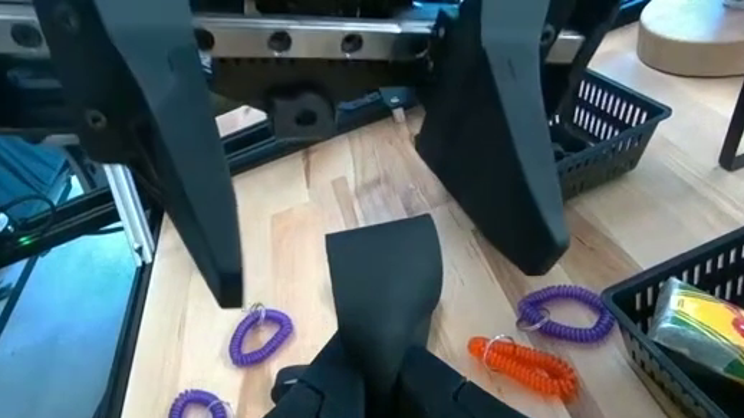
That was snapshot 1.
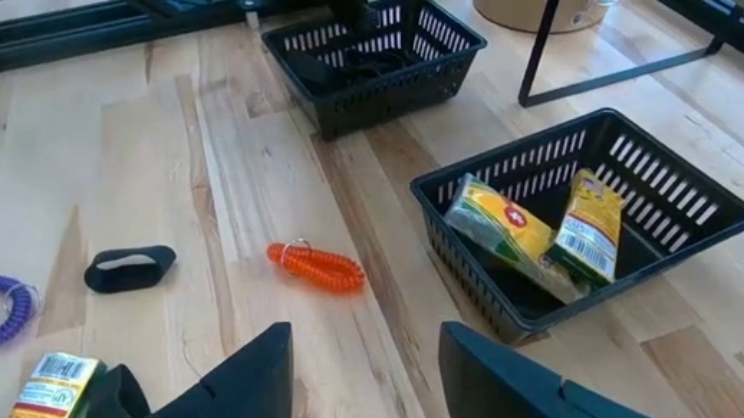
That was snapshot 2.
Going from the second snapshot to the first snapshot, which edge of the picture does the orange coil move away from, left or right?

left

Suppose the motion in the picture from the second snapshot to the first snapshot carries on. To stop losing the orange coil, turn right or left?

right

